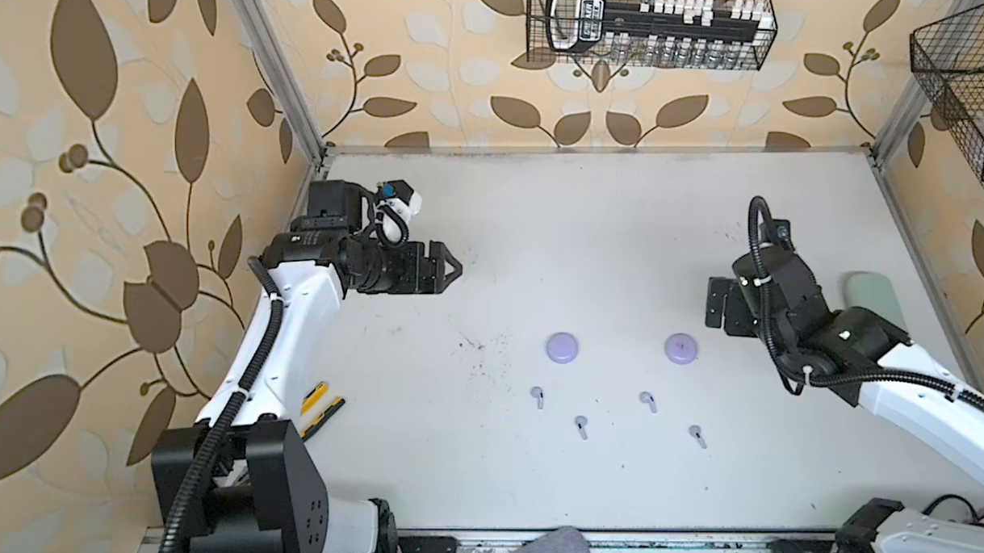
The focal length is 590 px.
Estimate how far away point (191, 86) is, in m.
0.88
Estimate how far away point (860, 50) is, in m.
1.08
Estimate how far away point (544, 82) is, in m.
1.14
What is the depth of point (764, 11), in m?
0.84
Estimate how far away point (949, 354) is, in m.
0.94
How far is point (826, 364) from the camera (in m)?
0.55
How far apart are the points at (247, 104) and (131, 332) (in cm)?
43.6
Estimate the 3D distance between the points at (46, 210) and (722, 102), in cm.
104.2
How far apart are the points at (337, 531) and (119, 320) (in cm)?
41.3
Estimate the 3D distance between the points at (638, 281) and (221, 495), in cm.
72.0
